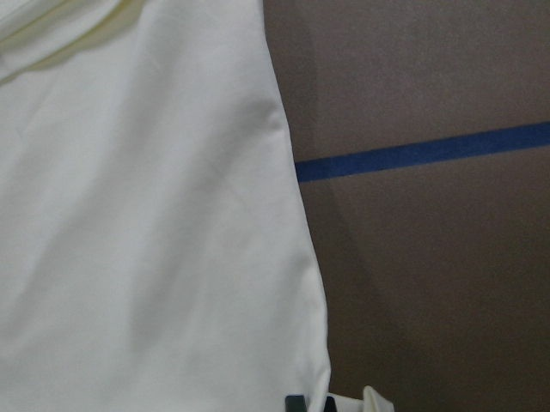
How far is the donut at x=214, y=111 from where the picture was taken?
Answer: I don't see a donut.
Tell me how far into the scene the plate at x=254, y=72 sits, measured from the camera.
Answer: I don't see a plate.
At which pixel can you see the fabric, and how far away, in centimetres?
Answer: x=147, y=241, 19.5 cm
